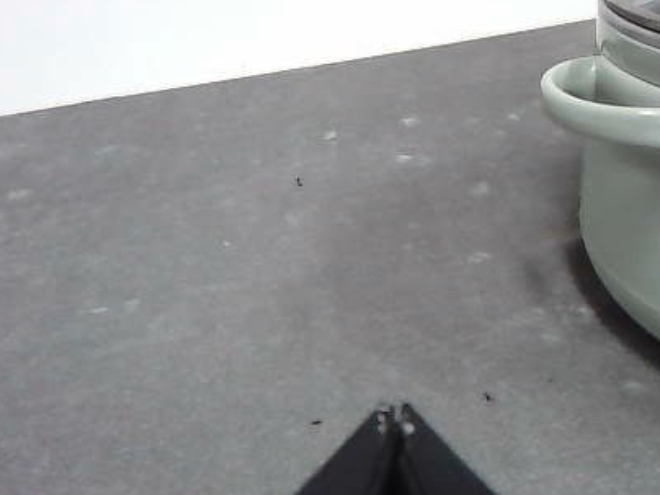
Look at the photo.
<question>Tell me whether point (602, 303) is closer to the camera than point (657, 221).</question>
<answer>no</answer>
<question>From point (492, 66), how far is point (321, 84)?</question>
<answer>16.4 centimeters or so.</answer>
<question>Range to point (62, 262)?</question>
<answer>Close to 47.7 centimeters.</answer>
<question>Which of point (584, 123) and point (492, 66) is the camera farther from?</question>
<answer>My answer is point (492, 66).</answer>
